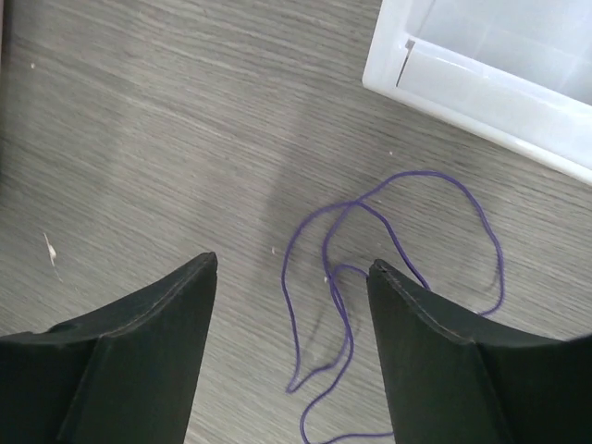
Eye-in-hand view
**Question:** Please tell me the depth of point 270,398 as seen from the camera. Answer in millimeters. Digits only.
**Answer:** 227

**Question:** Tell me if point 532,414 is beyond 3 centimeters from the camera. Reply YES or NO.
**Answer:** YES

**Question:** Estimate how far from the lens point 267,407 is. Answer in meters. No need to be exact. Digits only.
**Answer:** 0.23

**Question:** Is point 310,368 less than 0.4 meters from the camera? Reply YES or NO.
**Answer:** YES

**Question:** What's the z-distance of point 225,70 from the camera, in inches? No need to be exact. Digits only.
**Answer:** 8

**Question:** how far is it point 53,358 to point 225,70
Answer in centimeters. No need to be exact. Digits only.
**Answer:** 19

